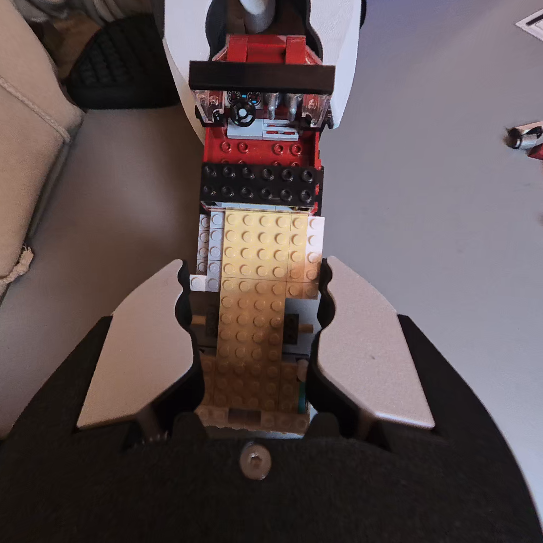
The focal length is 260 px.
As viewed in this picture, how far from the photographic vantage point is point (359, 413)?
0.208ft

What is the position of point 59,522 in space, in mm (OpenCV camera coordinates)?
(-34, 40, 39)

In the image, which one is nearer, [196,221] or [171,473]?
[171,473]

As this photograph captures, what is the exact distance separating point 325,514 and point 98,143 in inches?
13.46

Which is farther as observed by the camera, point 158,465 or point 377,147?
point 377,147

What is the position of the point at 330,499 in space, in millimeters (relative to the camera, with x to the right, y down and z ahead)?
(10, 39, 45)

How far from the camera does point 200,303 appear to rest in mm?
184

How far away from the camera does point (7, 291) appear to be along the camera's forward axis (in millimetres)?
222

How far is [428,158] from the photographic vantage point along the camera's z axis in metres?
0.192

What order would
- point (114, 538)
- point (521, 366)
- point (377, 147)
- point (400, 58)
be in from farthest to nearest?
point (400, 58)
point (377, 147)
point (521, 366)
point (114, 538)

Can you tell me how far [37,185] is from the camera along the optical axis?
8.88 inches

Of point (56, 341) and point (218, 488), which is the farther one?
point (56, 341)

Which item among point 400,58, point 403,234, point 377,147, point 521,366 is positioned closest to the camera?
point 521,366

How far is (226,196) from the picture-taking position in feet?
0.363

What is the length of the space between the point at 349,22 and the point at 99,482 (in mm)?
178

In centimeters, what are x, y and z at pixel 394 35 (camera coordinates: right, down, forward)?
(10.4, -20.3, 23.9)

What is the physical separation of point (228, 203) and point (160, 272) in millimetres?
43

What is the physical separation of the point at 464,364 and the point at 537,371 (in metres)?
0.031

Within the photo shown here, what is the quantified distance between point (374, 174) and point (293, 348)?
0.446 ft

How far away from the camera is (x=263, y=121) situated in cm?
11.9

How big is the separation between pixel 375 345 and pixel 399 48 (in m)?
0.269

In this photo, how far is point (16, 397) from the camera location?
185 millimetres

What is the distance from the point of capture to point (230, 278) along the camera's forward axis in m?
0.128
